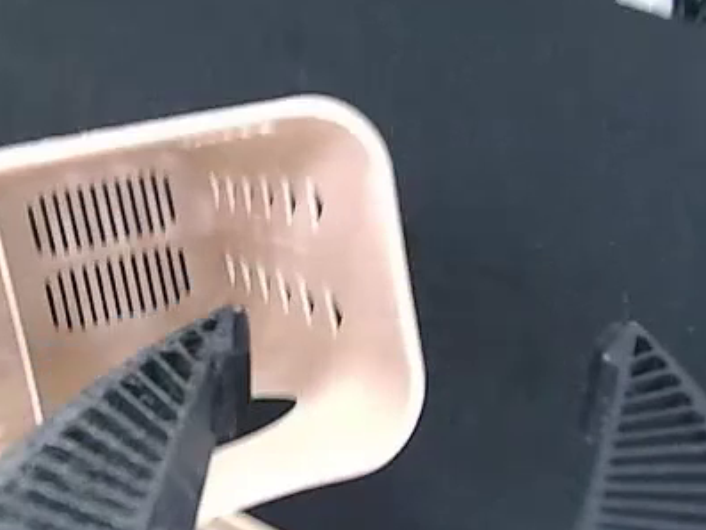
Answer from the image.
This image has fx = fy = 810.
How far is the spot at (594, 335) located from the spot at (594, 9), in centimetres? Digits only.
15.2

The spot at (513, 431) is how far from the camera, in centimetres? Digits only.
32.6

Measure the straight-line distance from the spot at (440, 408) to the spot at (641, 525). Use centimetres. Digits only.
23.7

Which object has the greater depth, the spot at (641, 525) or the spot at (594, 9)?
spot at (594, 9)

